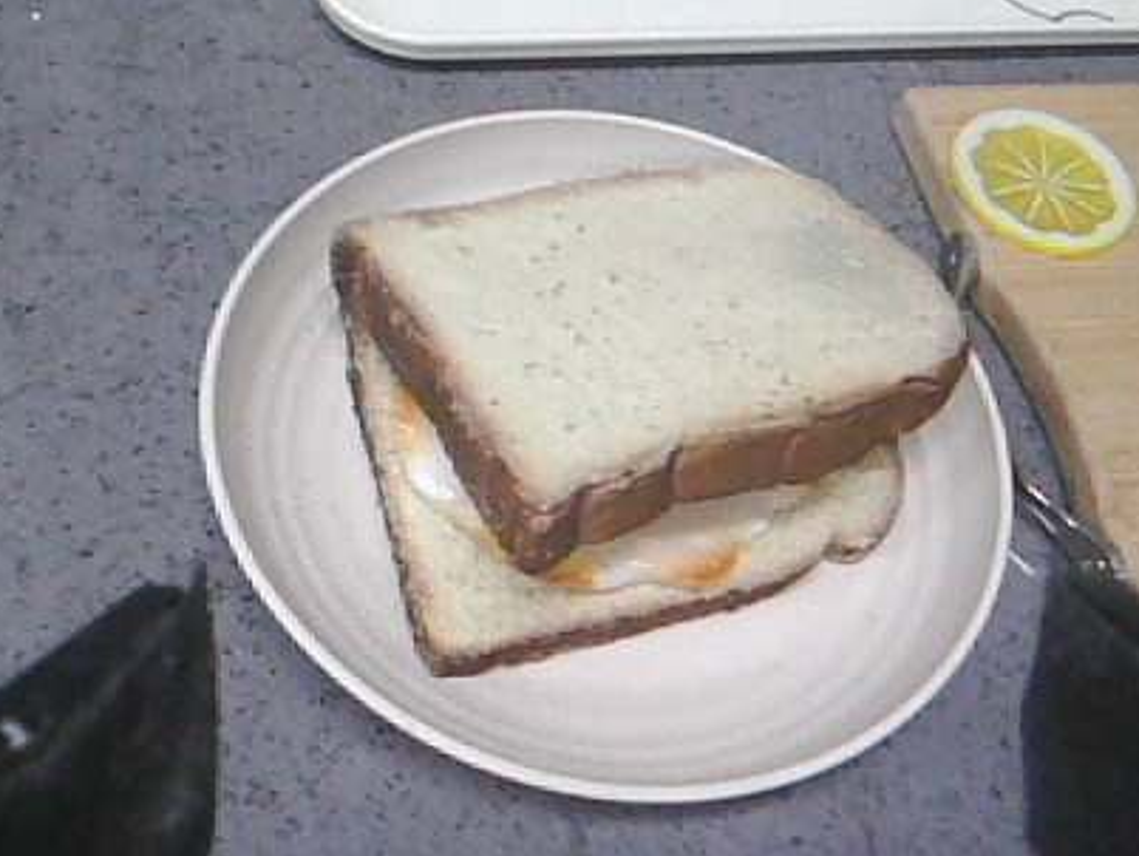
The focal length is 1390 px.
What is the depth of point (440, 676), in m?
0.306
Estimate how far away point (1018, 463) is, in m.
0.381
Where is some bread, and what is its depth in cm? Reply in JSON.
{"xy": [644, 333], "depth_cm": 32.0}
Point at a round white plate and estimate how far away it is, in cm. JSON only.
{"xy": [279, 437], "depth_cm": 33.7}
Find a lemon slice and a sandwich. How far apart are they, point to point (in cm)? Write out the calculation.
Lemon slice: at (1041, 182), depth ~ 43.1 cm
Sandwich: at (562, 548), depth ~ 28.8 cm
Gap across the image ~ 17.0 cm
Depth gap = 43.1 - 28.8 = 14.3 cm
Distance = sqrt(gap across the image**2 + depth gap**2) = sqrt(17.0**2 + 14.3**2) = 22.2 cm
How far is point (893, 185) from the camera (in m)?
0.442
